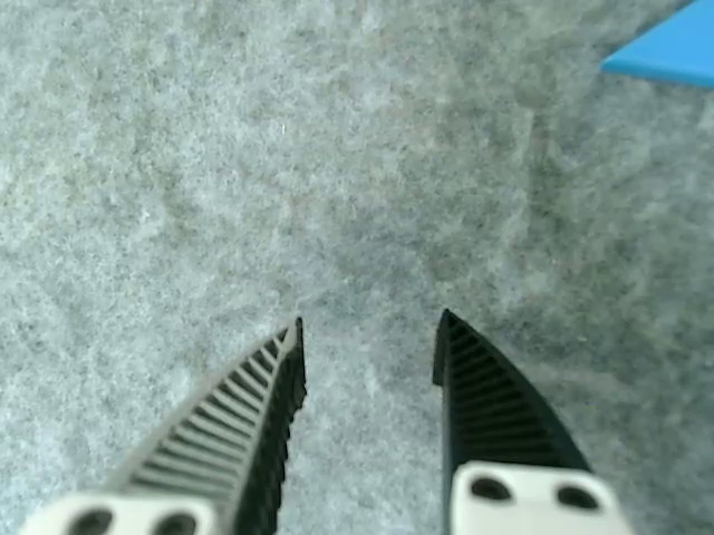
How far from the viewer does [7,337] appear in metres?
0.176

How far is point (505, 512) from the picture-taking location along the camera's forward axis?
6.6 centimetres

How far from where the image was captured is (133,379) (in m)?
0.162

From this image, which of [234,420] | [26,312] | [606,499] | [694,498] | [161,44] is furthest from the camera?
[26,312]

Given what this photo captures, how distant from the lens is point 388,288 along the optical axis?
0.135 m

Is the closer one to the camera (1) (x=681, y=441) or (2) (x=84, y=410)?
(1) (x=681, y=441)

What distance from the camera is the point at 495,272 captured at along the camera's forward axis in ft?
0.417

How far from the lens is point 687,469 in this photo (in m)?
0.118

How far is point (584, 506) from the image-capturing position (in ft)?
0.231

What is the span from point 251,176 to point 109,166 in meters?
0.050

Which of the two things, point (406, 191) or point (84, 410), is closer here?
point (406, 191)

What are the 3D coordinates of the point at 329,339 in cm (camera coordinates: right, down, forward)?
(-0.7, 1.9, 14.0)

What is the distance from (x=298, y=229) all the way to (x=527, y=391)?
0.248ft

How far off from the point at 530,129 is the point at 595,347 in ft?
0.180

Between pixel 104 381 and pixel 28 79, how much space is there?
0.339ft

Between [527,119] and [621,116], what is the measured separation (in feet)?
0.068

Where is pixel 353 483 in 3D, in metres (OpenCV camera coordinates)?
(-0.001, 0.059, 0.142)

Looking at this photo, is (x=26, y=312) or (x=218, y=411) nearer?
(x=218, y=411)

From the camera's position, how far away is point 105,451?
167 mm

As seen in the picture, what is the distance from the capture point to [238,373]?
106mm

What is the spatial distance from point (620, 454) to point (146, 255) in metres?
0.142

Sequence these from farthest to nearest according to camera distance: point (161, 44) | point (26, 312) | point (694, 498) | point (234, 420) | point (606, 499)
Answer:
point (26, 312) → point (161, 44) → point (694, 498) → point (234, 420) → point (606, 499)

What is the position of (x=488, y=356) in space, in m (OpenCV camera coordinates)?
(0.028, 0.018, 0.107)
